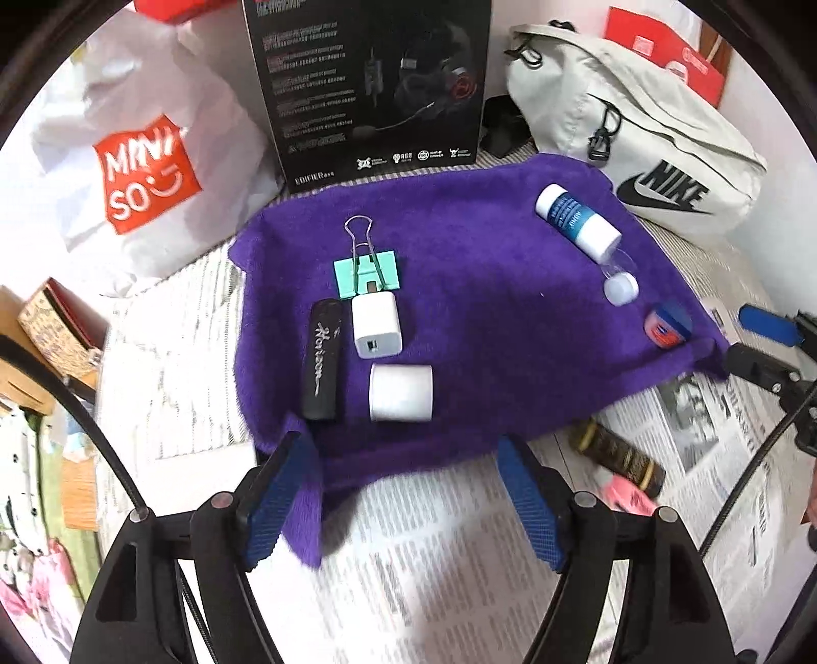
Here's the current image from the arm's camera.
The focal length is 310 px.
Q: After a quarter turn to the right, which edge would the blue-and-white bottle @ <577, 221> be closer to, the top or bottom?
A: bottom
Q: Of two statements, 'the small blue-lidded jar @ <668, 327> is left of the centre' and 'the small blue-lidded jar @ <668, 327> is right of the centre', which is false, the second or the first?
A: the first
Q: To tow the blue-and-white bottle @ <577, 221> closer to the centre of the photo, which side of it should the rope be tied to, right or left?
A: left
Q: Suppose the small blue-lidded jar @ <668, 327> is moved to where the small white USB light @ <377, 325> now sits. Which way does it go in the image, left or right?
A: left
